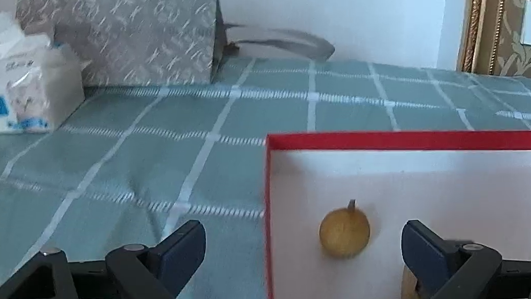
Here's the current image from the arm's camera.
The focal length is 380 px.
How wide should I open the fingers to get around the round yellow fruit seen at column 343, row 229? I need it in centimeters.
Approx. 3.0 centimeters.
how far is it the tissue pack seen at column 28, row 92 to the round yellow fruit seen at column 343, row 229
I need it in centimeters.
Approx. 32.8 centimeters.
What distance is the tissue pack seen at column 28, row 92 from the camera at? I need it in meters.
Approx. 0.310 meters.
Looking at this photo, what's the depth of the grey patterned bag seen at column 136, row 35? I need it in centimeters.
Approx. 42.9 centimeters.
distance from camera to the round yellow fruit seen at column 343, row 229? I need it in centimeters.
Approx. 21.2 centimeters.
